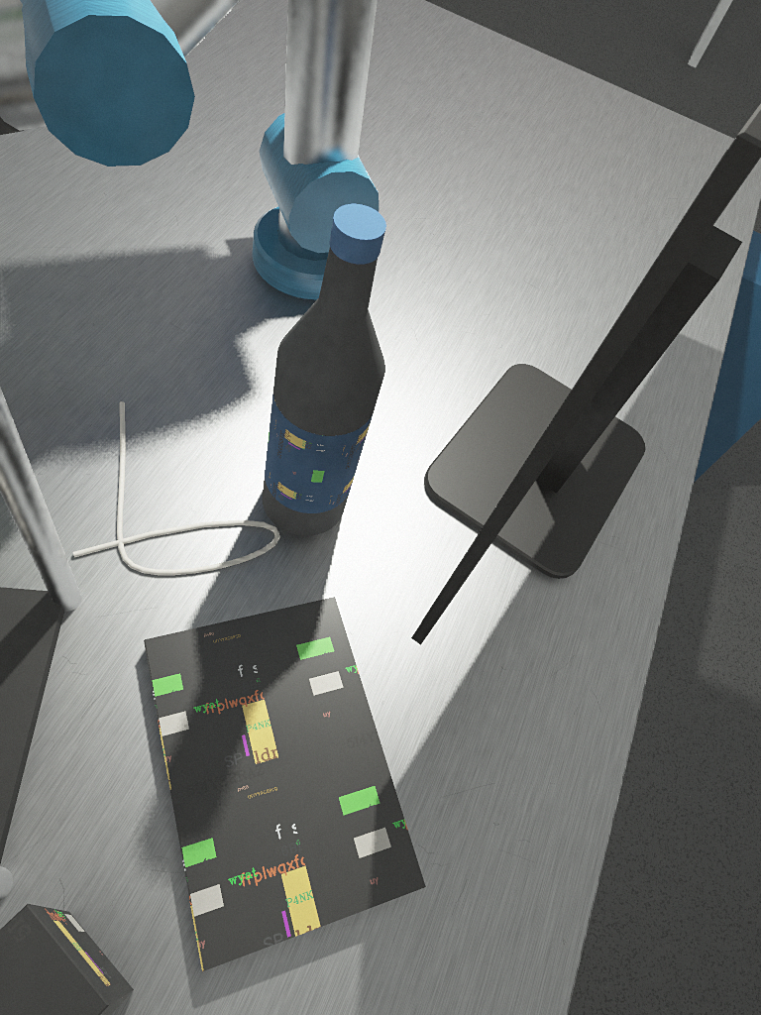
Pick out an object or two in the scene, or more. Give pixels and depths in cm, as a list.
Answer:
- book (275,779): 50.8 cm

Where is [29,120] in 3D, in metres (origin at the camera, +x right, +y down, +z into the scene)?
(-0.231, -0.254, 0.469)

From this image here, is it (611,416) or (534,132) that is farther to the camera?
(534,132)

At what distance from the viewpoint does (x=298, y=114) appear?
637 mm

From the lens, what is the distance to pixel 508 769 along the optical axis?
22.18 inches

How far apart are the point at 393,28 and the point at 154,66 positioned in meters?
0.864

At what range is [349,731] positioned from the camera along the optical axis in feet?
1.757

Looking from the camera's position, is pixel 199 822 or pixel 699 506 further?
pixel 699 506

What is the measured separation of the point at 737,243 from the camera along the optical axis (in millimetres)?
501

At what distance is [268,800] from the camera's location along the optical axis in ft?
1.641

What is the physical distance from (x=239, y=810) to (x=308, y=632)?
139mm

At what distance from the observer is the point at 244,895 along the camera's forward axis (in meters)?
0.468

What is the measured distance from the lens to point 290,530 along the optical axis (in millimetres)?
629

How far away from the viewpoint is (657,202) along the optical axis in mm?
1018

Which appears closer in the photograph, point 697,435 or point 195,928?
point 195,928

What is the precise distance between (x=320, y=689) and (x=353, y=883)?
5.29 inches

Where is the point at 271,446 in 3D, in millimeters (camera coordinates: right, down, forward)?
(-84, -47, 556)

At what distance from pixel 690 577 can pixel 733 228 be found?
818 millimetres
